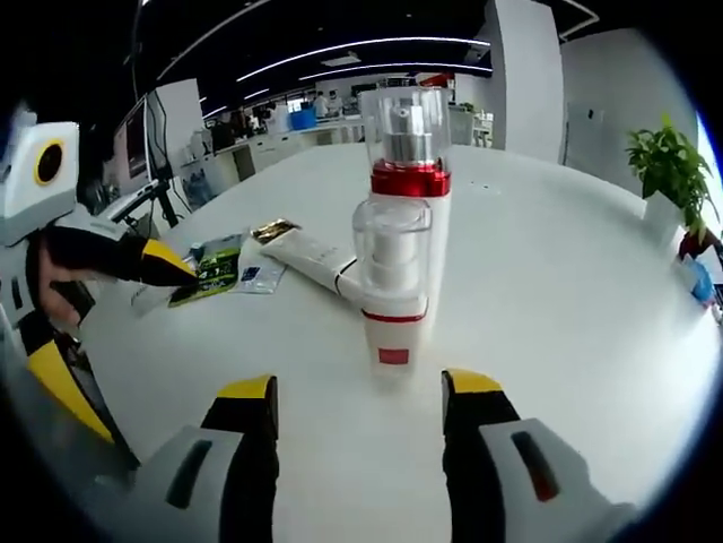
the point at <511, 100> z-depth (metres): 1.53
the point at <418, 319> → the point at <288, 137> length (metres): 2.80
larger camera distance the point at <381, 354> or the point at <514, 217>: point at <514, 217>
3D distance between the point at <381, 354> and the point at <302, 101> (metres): 6.07
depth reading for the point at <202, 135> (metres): 2.63
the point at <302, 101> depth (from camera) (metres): 4.44
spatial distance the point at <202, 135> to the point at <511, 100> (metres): 4.09
